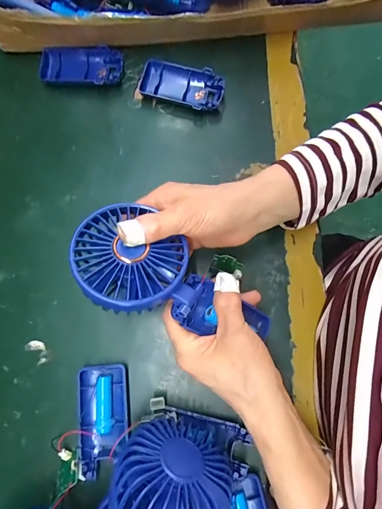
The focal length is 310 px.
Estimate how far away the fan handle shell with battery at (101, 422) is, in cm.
28.8
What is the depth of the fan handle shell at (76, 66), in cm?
36.5
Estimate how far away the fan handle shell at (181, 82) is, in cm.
35.7
